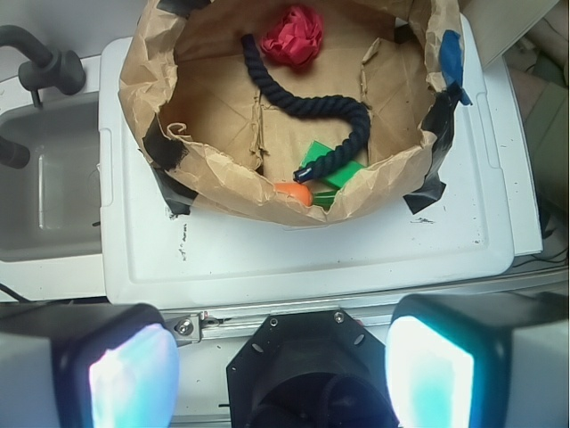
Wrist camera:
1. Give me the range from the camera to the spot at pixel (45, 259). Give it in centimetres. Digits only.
30
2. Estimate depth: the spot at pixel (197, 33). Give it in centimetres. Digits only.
29
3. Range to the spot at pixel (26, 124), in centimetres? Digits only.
34
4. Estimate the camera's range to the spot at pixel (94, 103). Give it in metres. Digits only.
0.33
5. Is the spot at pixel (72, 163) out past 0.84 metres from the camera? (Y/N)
N
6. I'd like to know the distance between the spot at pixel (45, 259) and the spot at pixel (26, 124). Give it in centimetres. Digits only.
18
